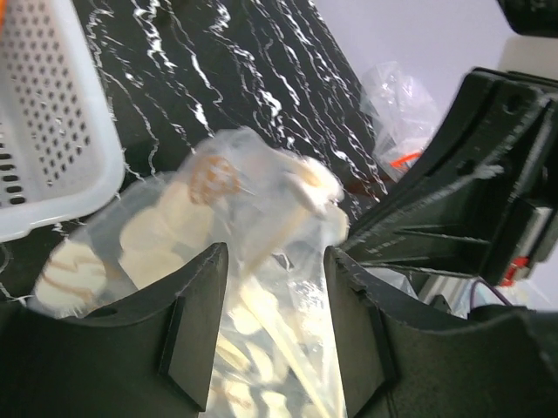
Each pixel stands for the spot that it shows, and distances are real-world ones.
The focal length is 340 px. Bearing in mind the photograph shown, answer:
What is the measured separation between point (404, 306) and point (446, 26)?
2.198 feet

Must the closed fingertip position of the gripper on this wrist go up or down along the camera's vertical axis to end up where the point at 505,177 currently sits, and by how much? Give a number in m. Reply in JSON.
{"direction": "up", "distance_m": 0.036}

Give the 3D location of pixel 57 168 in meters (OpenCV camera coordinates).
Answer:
(-0.169, -0.033, 0.254)

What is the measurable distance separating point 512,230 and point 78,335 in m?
0.188

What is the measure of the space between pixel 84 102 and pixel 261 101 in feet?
0.940

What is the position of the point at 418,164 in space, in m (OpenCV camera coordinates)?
(0.075, -0.026, 0.184)

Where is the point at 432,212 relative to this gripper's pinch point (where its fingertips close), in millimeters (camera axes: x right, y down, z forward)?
(81, -19, 26)

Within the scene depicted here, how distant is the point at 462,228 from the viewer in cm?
18.3

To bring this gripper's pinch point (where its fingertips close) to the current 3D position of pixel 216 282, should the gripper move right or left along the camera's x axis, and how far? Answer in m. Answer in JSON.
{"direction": "left", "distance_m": 0.022}

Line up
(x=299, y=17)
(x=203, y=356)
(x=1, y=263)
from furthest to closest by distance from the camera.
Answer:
(x=299, y=17) > (x=1, y=263) > (x=203, y=356)

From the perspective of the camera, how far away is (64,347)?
43 mm

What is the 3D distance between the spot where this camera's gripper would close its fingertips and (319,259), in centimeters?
3.4

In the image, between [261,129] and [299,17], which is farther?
[299,17]

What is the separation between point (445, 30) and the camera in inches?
23.30

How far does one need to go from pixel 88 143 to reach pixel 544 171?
10.49 inches

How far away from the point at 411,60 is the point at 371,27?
106mm

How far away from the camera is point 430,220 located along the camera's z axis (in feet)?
0.586

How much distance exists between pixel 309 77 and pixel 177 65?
24.0 centimetres

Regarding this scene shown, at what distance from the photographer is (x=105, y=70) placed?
1.142ft

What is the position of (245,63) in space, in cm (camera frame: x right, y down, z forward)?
(-5.0, -21.2, 48.1)

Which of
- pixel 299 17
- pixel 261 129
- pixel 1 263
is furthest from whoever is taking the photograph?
pixel 299 17

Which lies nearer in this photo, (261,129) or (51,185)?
(51,185)

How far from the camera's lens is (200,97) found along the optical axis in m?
0.412

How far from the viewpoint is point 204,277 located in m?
0.105

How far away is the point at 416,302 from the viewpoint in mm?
86

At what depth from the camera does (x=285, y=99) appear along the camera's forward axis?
1.668 ft

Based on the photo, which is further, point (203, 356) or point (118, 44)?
point (118, 44)
